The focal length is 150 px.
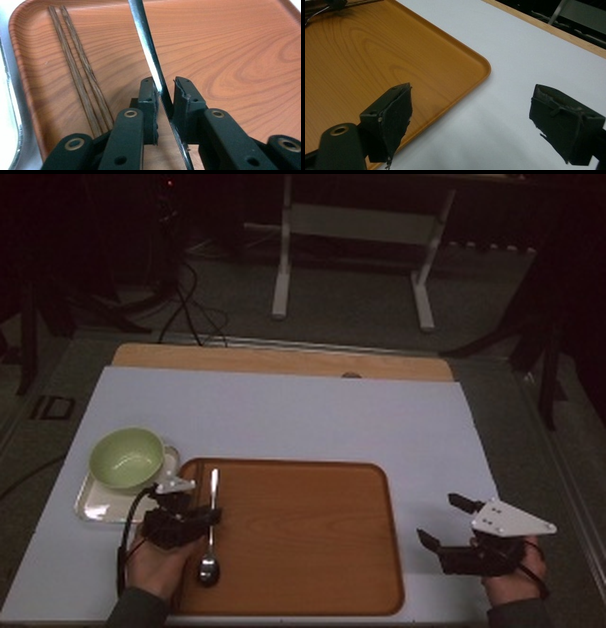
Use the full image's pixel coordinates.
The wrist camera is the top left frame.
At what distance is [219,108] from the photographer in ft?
0.456

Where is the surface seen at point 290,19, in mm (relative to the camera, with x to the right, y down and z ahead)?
(230, -107, 251)

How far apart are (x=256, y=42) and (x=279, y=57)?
0.037 m

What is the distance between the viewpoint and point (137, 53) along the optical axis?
0.447 feet

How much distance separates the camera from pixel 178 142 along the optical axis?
0.087 meters

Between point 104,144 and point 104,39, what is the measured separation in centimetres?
9.5

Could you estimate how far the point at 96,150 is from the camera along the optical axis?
2.46 inches

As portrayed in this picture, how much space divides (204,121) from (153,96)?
27 mm

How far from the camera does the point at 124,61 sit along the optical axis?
129 mm

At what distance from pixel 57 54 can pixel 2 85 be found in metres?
0.038

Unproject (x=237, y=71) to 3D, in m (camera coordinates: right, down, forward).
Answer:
(0.094, -0.015, 0.165)

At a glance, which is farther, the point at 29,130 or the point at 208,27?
the point at 208,27

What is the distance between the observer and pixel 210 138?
0.063 metres

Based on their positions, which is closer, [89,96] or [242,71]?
[89,96]

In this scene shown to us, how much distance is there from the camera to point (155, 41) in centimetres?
14.8

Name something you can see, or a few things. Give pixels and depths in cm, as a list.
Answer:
- spoon handle (149, 53): 7.9 cm

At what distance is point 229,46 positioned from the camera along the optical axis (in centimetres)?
17.8

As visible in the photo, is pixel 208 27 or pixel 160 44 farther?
pixel 208 27
